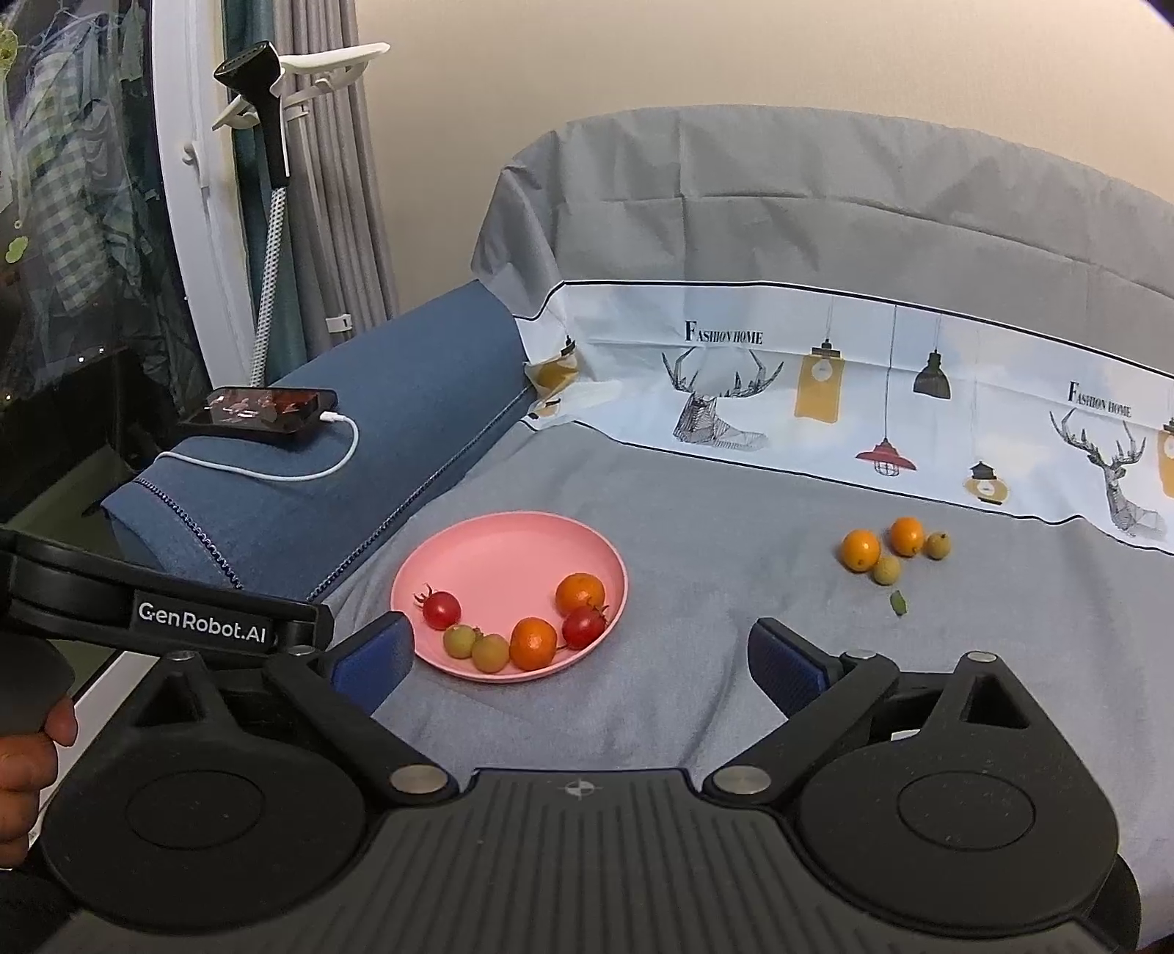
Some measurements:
Against the pink plate at (503,564), is the yellow fruit at (939,544) positioned right or left in this shot? -> Right
is the pink plate at (503,564) too wide for a gripper opening of 3.3 inches? -> Yes
